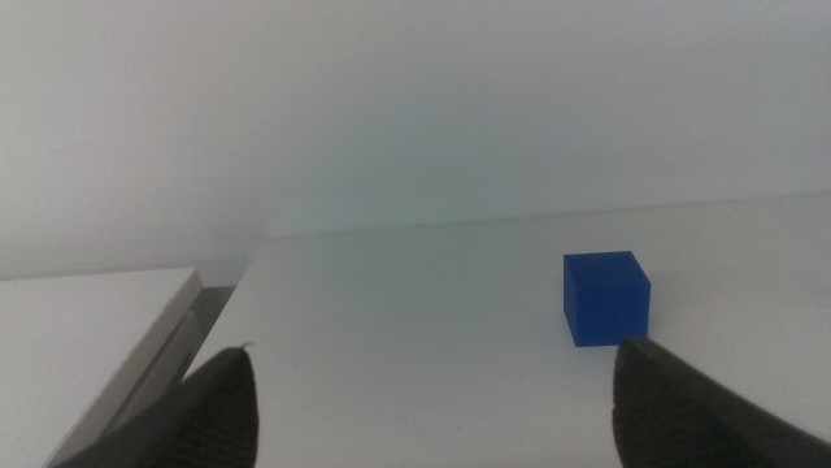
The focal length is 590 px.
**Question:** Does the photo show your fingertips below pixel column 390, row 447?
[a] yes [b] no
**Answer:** b

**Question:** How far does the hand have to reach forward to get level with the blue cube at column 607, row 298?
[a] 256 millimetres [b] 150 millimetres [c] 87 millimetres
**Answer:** a

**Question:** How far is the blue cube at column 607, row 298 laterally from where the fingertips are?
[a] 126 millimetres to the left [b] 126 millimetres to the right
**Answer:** b

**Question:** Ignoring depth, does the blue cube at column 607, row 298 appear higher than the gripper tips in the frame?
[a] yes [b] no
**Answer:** a

